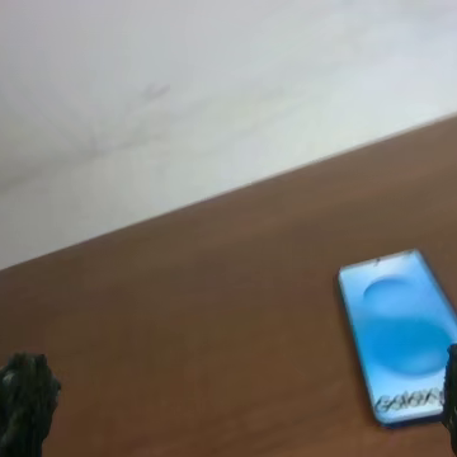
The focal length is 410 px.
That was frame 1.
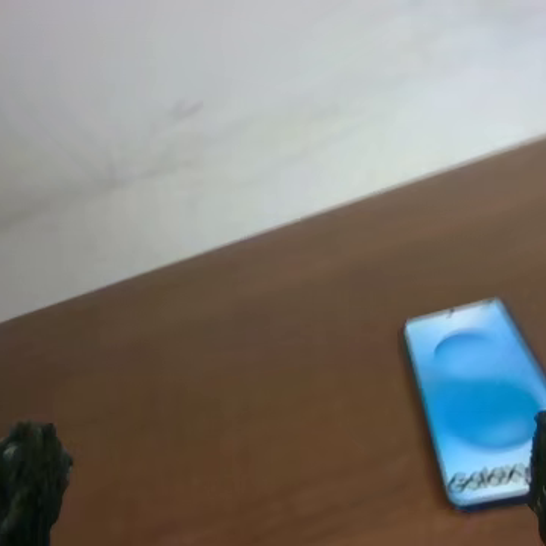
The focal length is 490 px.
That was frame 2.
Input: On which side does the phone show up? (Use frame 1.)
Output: Right.
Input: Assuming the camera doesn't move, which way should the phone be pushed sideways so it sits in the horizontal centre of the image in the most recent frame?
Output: Left.
